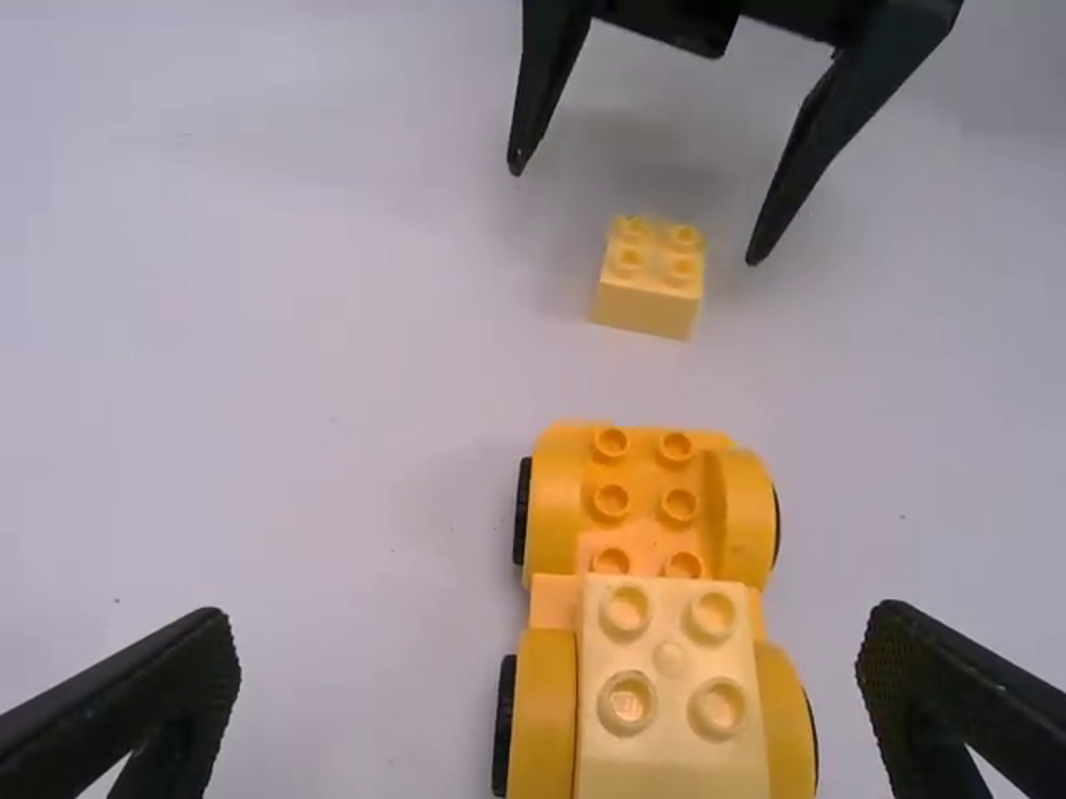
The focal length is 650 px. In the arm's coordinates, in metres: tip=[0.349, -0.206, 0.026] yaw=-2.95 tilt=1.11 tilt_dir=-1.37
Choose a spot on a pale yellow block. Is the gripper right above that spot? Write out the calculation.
Pale yellow block: at (670, 758)
Going straight down, the gripper lands at: (551, 697)
Gap right in the picture ≈ 0.020 m
Gap up in the picture ≈ -0.010 m
Picture right, in the arm's axes = (cos(yaw), sin(yaw)) = (cos(-2.95), sin(-2.95)) = (-0.982, -0.190)
Picture up, in the arm's axes = (-sin(yaw), cos(yaw)) = (0.190, -0.982)
Move = gap right * picture right + gap up * picture up = 0.020 * (-0.982, -0.190) + (-0.010) * (0.190, -0.982) = (-0.022, 0.006) m
New position = tip + move = (0.349, -0.206) + (-0.022, 0.006) = (0.327, -0.200) m
Distance to move = sqrt((-0.022)^2 + 0.006^2) = 0.023 m
Lined up (within 0.02 m)? 0.023 >= 0.02, so no
